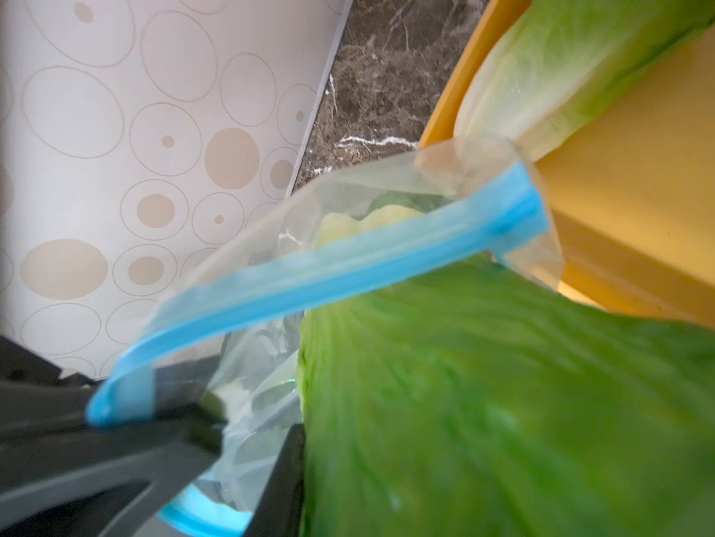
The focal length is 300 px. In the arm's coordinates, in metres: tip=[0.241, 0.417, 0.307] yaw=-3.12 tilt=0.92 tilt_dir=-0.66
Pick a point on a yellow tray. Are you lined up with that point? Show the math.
Yellow tray: pixel (650, 181)
Where the gripper would land if it went straight down: (538, 337)
Offset right in the picture ≈ 0.081 m
Offset up in the picture ≈ 0.125 m
Picture right, in the arm's axes = (cos(yaw), sin(yaw)) = (cos(-3.12), sin(-3.12)) = (-1.000, -0.022)
Picture up, in the arm's axes = (-sin(yaw), cos(yaw)) = (0.022, -1.000)
Move = offset right × picture right + offset up × picture up = 0.081 × (-1.000, -0.022) + 0.125 × (0.022, -1.000) = (-0.078, -0.127) m
Target = tip + move = (0.241, 0.417) + (-0.078, -0.127) = (0.163, 0.290) m
Distance to move = √((-0.078)² + (-0.127)²) = 0.149 m
Lined up (within 0.02 m)? 0.149 ≥ 0.02, so no
